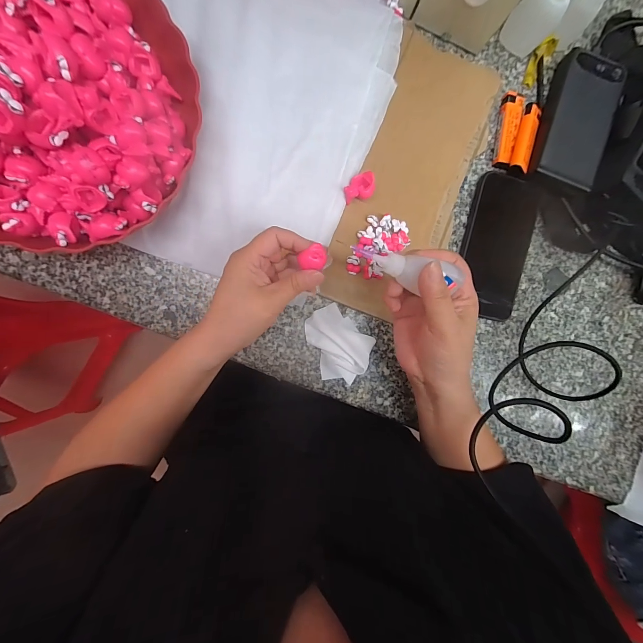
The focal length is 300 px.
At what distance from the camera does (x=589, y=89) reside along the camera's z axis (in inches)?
13.69

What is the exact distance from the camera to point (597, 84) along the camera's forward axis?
0.348 meters

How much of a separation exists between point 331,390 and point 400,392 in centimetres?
8.4

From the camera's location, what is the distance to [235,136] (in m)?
0.306

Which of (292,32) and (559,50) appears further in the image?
(559,50)

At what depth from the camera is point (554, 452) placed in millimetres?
397

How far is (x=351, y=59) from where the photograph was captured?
0.311 metres

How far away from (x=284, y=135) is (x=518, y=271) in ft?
0.999

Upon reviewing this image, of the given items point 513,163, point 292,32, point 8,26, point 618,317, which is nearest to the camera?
point 8,26

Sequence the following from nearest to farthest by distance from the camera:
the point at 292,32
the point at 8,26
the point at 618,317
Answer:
the point at 8,26 < the point at 292,32 < the point at 618,317

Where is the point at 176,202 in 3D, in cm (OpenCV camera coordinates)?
(-14.6, -11.9, 30.5)

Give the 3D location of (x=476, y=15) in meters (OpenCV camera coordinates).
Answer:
(0.159, -0.313, 0.311)

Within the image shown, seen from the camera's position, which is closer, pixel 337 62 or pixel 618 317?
pixel 337 62

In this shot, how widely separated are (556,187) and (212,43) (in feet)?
1.308

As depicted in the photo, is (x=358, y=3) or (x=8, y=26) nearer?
(x=8, y=26)

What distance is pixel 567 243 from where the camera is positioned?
0.381m

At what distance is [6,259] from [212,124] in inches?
9.54

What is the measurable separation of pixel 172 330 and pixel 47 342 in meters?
0.606

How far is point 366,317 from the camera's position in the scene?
1.155 feet

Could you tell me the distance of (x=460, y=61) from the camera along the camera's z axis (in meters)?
0.348

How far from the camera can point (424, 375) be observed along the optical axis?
0.879ft

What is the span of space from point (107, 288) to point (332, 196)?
0.826 feet

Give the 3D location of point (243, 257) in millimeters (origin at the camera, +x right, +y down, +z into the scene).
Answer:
(-65, -54, 254)
